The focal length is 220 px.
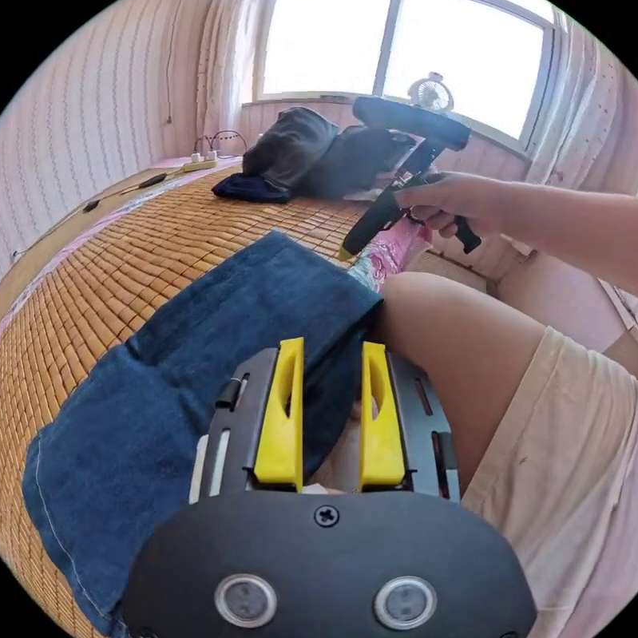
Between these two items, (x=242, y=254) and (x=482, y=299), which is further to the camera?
(x=242, y=254)

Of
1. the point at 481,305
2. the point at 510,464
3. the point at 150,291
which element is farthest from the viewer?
the point at 150,291

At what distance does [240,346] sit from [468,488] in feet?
0.945

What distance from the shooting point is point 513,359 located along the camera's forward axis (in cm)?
16.2

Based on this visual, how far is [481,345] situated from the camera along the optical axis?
192mm

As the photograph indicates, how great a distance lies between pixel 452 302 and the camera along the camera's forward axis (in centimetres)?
24.6

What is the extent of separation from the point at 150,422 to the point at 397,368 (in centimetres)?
26.3

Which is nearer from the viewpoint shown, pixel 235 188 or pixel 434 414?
pixel 434 414

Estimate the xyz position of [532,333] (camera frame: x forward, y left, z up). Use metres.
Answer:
(0.167, -0.221, -0.009)

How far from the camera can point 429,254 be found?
165.4 cm

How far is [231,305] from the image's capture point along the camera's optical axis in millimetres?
311

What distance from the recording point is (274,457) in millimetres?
61

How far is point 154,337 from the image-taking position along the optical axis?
0.262 m

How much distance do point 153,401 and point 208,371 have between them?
78 mm

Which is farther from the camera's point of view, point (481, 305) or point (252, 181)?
point (252, 181)

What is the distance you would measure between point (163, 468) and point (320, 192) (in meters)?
0.721

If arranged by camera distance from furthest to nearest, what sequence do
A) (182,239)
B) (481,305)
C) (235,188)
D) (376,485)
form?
(235,188), (182,239), (481,305), (376,485)

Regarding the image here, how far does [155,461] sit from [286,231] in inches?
19.24

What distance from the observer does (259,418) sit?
0.241ft

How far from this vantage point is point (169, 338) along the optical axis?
0.265 metres

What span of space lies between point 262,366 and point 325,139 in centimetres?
81.1

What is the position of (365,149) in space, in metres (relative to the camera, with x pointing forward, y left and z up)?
(0.561, -0.128, 0.512)

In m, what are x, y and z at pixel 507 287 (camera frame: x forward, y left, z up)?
(1.286, -1.378, 0.265)
